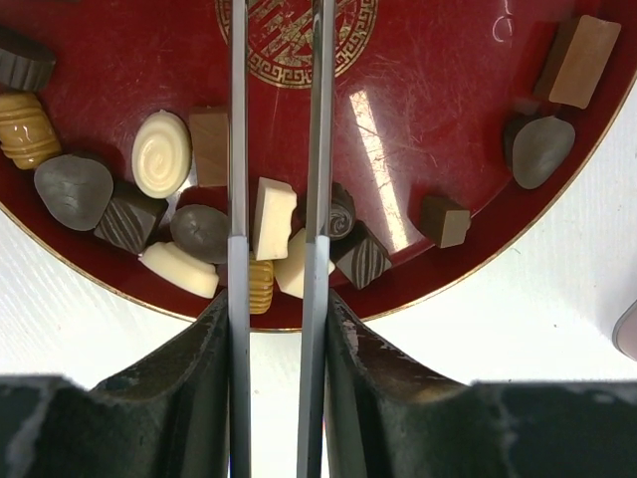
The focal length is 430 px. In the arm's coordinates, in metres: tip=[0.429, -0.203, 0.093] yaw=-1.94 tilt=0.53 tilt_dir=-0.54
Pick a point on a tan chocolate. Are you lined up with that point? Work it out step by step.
Tan chocolate: at (586, 34)
Where the gripper would land: (268, 238)
Gap right in the image: about 0.141 m
Gap up in the image: about 0.088 m
Image right, in the arm's axes = (cos(yaw), sin(yaw)) = (cos(-1.94), sin(-1.94)) = (-0.361, -0.933)
Image up, in the arm's axes = (-sin(yaw), cos(yaw)) = (0.933, -0.361)
Move = gap right * image right + gap up * image up = 0.141 * (-0.361, -0.933) + 0.088 * (0.933, -0.361) = (0.031, -0.163) m
New position = tip + move = (0.429, -0.203) + (0.031, -0.163) = (0.460, -0.366) m
Length of the move = sqrt(0.031^2 + (-0.163)^2) = 0.166 m
Lined up (within 0.02 m)? 0.166 >= 0.02, so no
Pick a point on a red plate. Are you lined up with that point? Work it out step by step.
Red plate: at (440, 60)
Where the gripper would land: (268, 238)
Gap right in the image: about 0.082 m
Gap up in the image: about 0.078 m
Image right, in the arm's axes = (cos(yaw), sin(yaw)) = (cos(-1.94), sin(-1.94)) = (-0.361, -0.933)
Image up, in the arm's axes = (-sin(yaw), cos(yaw)) = (0.933, -0.361)
Move = gap right * image right + gap up * image up = 0.082 * (-0.361, -0.933) + 0.078 * (0.933, -0.361) = (0.043, -0.105) m
New position = tip + move = (0.429, -0.203) + (0.043, -0.105) = (0.472, -0.308) m
Length of the move = sqrt(0.043^2 + (-0.105)^2) = 0.113 m
Lined up (within 0.02 m)? 0.113 >= 0.02, so no
